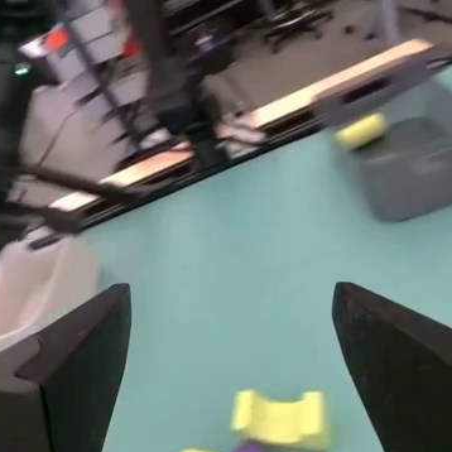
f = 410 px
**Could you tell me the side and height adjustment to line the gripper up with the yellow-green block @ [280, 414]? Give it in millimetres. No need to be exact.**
54 right; 172 down

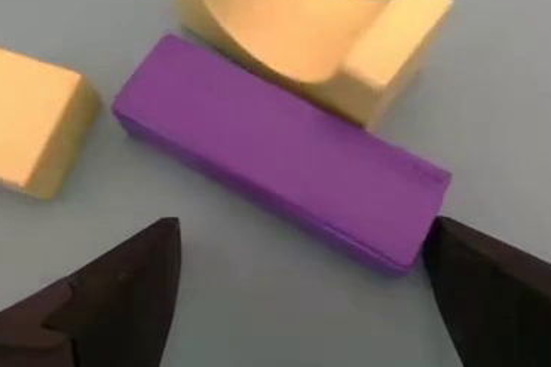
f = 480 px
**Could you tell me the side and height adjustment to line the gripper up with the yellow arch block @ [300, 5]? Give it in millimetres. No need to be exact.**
1 right; 48 up

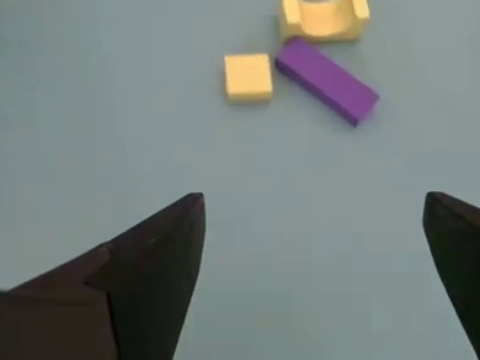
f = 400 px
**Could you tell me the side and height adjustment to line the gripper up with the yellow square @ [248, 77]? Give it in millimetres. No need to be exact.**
29 left; 0 up

